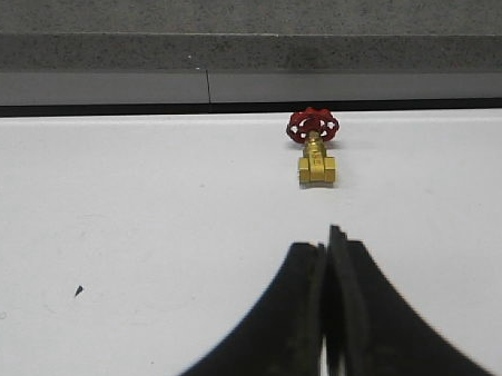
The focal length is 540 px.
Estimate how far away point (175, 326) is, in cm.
38.9
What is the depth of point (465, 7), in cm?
59.9
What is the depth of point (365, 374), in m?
0.071
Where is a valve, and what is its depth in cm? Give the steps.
Location: (313, 127)
Edges: (309, 183), (314, 109)
Size in pixels = √((314 - 309)² + (183 - 109)²) = 74 px
Real size ≈ 7.3 cm
Depth = focal length × real size / size in pixels = 540 × 7.3 / 74 = 53.3 cm
